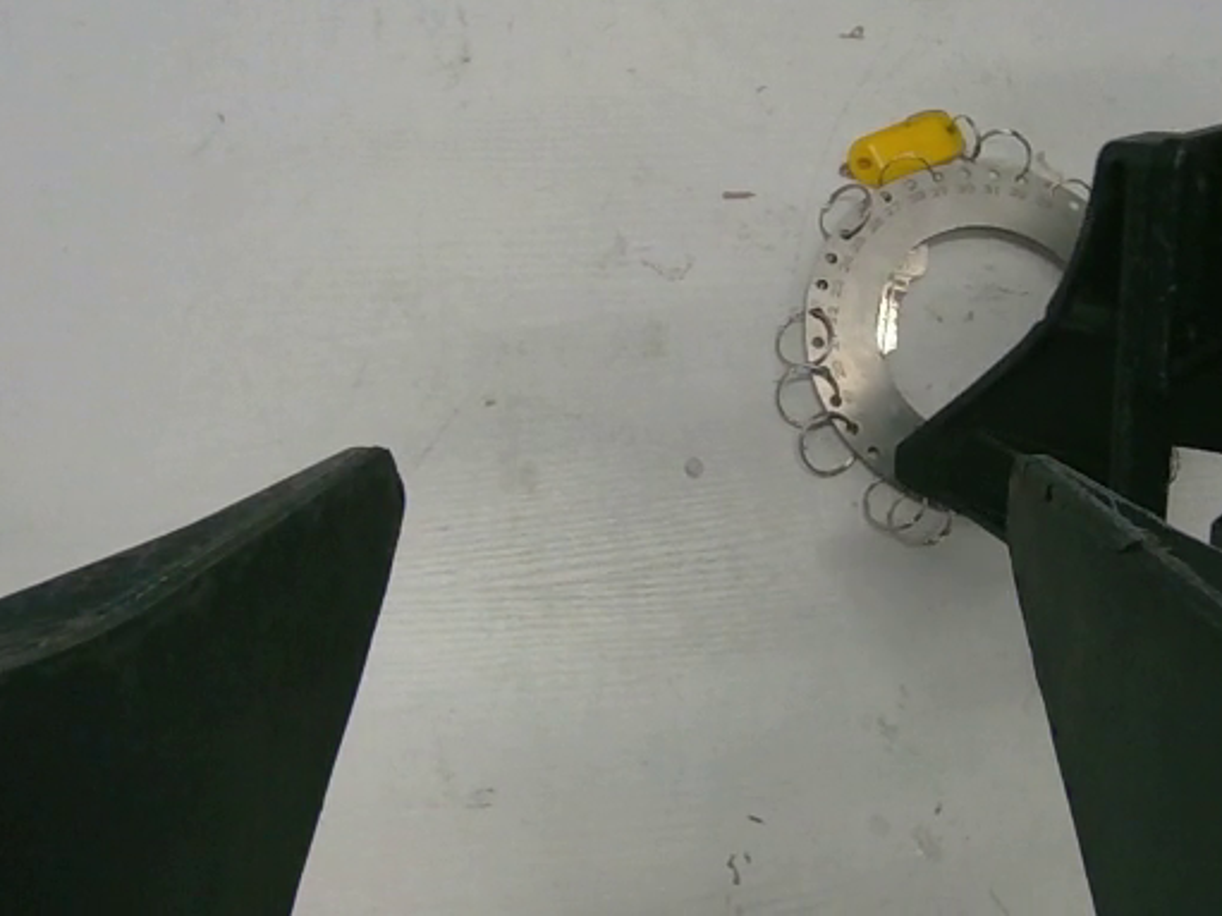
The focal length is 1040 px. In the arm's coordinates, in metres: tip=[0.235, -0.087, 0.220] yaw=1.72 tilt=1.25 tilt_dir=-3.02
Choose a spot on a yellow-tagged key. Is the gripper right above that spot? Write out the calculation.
Yellow-tagged key: at (921, 144)
Going straight down, the gripper lands at: (666, 629)
Gap right in the picture ≈ 0.095 m
Gap up in the picture ≈ 0.189 m
Picture right, in the arm's axes = (cos(yaw), sin(yaw)) = (cos(1.72), sin(1.72)) = (-0.149, 0.989)
Picture up, in the arm's axes = (-sin(yaw), cos(yaw)) = (-0.989, -0.149)
Move = gap right × picture right + gap up × picture up = 0.095 × (-0.149, 0.989) + 0.189 × (-0.989, -0.149) = (-0.201, 0.066) m
Goal = tip + move = (0.235, -0.087) + (-0.201, 0.066) = (0.034, -0.021) m
Length of the move = √((-0.201)² + 0.066²) = 0.212 m
Lined up (within 0.02 m)? 0.212 ≥ 0.02, so no
